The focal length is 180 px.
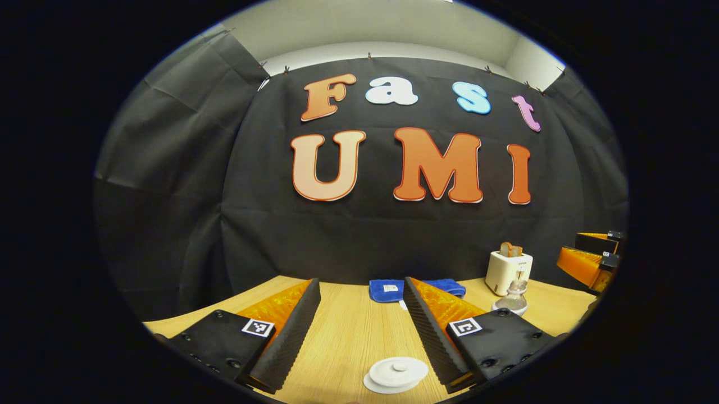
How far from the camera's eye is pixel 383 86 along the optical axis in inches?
26.67

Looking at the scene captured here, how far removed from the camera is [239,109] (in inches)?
25.44

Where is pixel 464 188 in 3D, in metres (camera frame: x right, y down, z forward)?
(0.409, -0.073, 0.613)

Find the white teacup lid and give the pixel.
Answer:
[396,372]

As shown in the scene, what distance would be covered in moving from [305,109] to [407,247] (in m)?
0.854

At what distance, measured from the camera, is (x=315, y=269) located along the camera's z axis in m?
0.708

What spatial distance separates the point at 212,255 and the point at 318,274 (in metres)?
0.496

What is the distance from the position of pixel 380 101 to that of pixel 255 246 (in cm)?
92.0

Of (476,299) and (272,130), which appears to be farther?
(272,130)

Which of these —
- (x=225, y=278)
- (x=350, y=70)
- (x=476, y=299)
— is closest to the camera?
(x=476, y=299)

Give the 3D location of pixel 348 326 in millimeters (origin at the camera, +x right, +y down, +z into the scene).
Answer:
(-31, 371, 381)

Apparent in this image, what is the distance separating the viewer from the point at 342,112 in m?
0.708

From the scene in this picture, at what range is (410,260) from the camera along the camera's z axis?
26.14 inches

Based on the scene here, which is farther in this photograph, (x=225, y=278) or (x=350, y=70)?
(x=350, y=70)

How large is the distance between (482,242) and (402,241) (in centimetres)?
34.7

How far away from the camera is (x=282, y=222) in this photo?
28.14 inches

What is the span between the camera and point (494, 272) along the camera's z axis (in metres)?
0.494

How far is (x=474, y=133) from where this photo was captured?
607mm

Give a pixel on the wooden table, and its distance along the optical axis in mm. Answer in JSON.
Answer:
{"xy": [348, 325], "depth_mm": 383}
